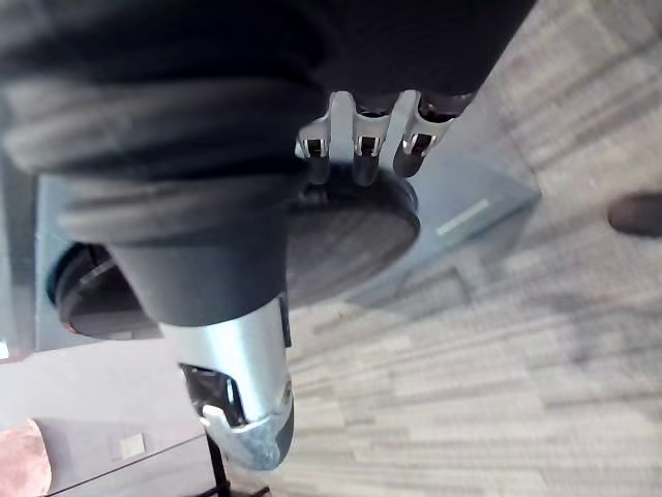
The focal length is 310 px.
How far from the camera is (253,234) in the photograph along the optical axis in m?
0.090

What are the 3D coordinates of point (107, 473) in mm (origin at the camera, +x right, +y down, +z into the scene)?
(-838, 826, 1205)

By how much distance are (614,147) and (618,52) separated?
0.146 m

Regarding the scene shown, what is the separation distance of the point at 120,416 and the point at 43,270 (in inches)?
55.36

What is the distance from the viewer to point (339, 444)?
955mm

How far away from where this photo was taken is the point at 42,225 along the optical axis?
0.629ft

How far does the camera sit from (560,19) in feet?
1.688

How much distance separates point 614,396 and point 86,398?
1652 millimetres

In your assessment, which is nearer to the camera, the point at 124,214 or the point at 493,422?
the point at 124,214

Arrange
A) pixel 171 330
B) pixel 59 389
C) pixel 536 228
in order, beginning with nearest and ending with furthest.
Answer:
pixel 171 330
pixel 536 228
pixel 59 389

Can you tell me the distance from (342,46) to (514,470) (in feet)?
2.630

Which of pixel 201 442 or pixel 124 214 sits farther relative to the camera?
pixel 201 442

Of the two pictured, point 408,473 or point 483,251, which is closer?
point 483,251

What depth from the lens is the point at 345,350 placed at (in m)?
0.917

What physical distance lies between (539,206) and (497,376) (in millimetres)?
336

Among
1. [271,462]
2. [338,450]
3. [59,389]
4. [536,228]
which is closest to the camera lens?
[271,462]

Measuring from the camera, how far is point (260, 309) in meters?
0.105

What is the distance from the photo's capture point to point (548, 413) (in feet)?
1.849

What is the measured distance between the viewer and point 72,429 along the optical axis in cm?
119.1

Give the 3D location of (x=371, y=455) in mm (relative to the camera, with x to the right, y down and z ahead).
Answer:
(136, 537, 868)

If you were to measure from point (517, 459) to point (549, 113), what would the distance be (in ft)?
2.103

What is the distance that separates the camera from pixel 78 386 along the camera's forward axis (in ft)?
4.125

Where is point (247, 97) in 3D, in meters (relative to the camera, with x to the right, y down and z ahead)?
(-0.014, -0.029, 0.057)
